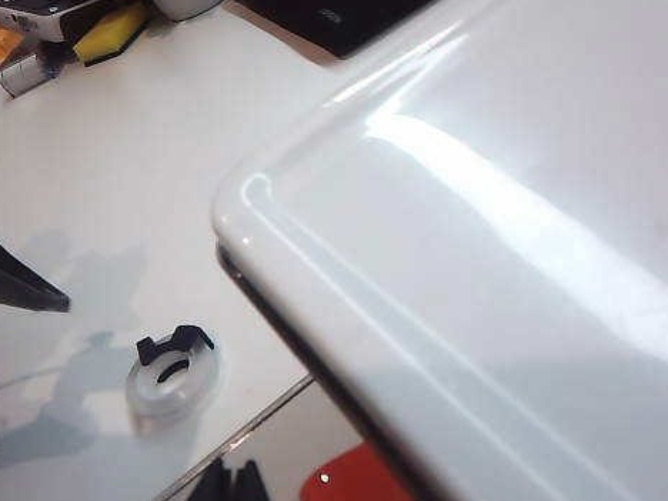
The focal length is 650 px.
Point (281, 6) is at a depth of 654 mm.
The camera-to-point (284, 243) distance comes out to 114 mm.
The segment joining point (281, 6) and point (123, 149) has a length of 217 mm.
